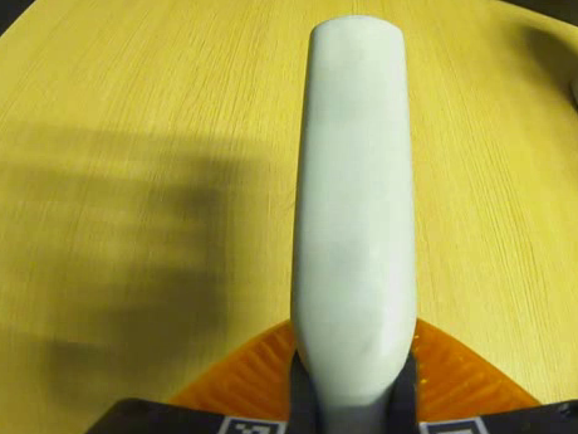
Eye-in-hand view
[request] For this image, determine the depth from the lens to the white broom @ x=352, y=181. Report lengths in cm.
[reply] 11.7 centimetres.
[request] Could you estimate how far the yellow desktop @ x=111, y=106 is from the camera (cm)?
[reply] 32.7 centimetres.
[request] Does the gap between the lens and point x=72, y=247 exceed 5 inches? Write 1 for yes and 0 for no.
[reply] 1
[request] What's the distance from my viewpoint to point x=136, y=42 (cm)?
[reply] 36.8 centimetres.
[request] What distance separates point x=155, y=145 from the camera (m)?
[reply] 0.316 metres.
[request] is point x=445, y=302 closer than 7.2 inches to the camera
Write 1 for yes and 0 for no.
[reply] 0
